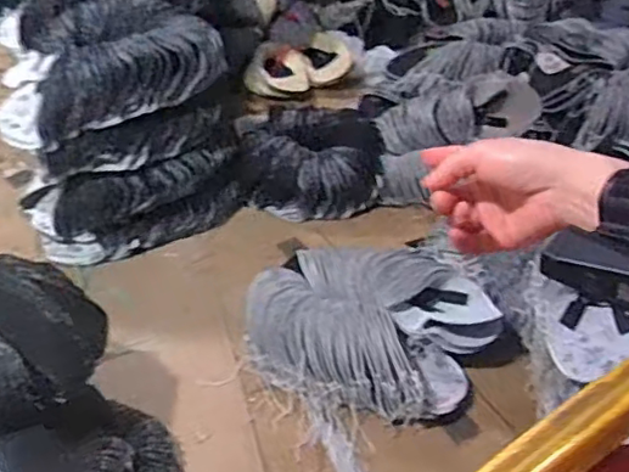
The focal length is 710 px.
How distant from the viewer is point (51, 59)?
1.64 m

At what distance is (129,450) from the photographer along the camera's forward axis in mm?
1218

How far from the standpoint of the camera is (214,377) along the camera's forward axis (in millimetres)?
1487

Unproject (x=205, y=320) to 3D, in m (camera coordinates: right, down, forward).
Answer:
(-0.263, 0.207, 1.752)

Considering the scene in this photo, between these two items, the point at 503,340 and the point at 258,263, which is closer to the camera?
the point at 503,340

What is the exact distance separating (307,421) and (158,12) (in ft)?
3.19

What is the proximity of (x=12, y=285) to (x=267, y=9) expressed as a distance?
136.9cm

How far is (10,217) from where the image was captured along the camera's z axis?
1.88 meters

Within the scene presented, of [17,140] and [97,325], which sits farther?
[17,140]

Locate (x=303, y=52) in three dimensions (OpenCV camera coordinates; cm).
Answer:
(-3.1, -59.3, 231.1)

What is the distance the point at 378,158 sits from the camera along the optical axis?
1.77m

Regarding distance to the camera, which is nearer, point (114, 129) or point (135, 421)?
point (135, 421)

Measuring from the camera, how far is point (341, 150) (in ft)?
5.87

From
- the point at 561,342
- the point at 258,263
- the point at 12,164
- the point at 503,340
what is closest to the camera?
the point at 561,342

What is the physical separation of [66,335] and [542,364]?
82.5cm

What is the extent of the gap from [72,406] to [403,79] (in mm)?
1404

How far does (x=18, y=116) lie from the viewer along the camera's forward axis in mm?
1632

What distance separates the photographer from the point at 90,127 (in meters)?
1.57

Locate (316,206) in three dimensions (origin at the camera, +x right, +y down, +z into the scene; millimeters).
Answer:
(10, -77, 1839)

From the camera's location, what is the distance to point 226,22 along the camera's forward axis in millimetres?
2281

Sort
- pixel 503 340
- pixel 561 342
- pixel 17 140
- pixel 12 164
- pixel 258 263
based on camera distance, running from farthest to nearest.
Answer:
pixel 12 164 > pixel 258 263 > pixel 17 140 > pixel 503 340 > pixel 561 342

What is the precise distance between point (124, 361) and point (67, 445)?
355mm

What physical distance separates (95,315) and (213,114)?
2.126ft
